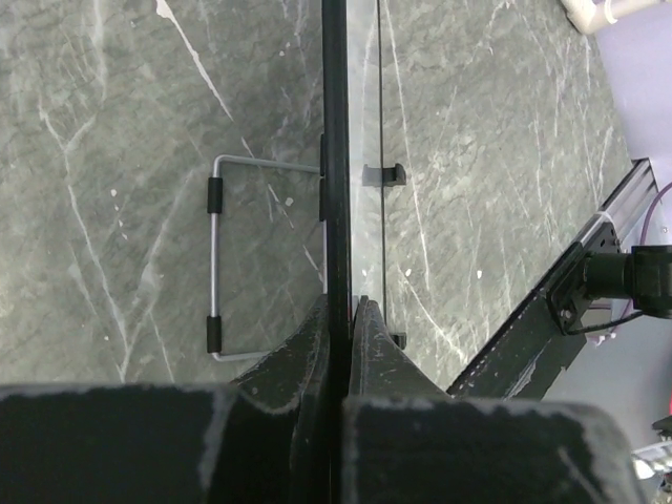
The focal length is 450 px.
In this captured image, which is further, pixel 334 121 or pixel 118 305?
pixel 118 305

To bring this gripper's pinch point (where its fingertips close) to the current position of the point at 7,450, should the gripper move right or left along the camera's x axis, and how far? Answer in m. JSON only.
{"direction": "left", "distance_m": 0.028}

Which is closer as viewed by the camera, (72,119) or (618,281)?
(72,119)

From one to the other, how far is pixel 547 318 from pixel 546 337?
24 millimetres

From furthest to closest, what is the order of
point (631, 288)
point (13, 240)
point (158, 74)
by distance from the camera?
point (631, 288) > point (158, 74) > point (13, 240)

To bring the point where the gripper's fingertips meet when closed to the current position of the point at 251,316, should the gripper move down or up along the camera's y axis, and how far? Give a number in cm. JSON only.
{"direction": "down", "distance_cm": 3.2}

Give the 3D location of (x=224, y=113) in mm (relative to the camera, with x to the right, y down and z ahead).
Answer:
(-84, -104, 350)

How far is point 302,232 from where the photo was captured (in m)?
0.383

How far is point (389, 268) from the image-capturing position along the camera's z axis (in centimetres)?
43.2

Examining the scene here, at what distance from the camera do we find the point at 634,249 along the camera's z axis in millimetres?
542

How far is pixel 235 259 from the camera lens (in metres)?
0.352

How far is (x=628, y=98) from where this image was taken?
698 mm

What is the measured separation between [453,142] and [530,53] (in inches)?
7.99

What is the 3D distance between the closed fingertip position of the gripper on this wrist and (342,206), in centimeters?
4.6

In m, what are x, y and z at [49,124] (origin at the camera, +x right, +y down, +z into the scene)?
(-0.176, -0.079, 0.291)

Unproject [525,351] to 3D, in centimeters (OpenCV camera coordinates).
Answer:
(23.4, 12.3, 54.2)

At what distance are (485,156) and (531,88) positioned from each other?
0.138 metres

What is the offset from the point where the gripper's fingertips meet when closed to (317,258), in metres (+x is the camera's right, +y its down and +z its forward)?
(-0.020, -0.012, 0.241)

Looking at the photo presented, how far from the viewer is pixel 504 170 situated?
0.530 m

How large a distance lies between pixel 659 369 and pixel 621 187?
1.115ft

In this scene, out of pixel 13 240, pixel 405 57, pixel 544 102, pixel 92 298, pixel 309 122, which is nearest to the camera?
pixel 13 240

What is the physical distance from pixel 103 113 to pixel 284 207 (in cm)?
14.0

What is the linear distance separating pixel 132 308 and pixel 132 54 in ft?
0.564

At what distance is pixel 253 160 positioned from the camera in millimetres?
362

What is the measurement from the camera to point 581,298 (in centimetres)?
60.0

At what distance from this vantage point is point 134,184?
31.6cm

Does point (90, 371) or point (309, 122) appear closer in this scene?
point (90, 371)
